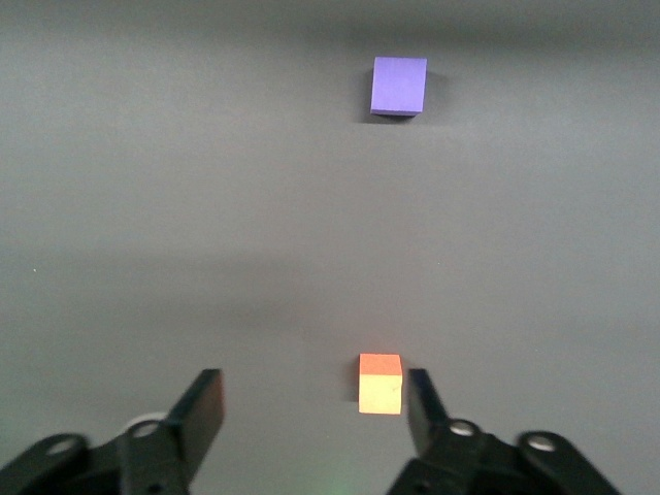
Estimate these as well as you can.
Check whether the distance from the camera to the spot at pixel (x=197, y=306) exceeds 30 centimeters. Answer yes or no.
yes
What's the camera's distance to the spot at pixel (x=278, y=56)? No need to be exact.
The range from the camera to the spot at pixel (x=278, y=56) is 53 centimeters.
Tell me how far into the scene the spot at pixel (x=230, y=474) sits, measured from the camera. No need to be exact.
Judging by eye, the spot at pixel (x=230, y=474) is 69 centimeters from the camera.
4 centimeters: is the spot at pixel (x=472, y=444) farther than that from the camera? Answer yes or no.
yes
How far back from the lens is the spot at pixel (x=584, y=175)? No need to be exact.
The z-distance from the camera to the spot at pixel (x=584, y=175) is 54 centimeters.
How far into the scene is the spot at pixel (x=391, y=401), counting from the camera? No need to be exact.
The distance from the camera to the spot at pixel (x=391, y=401) is 57 centimeters.
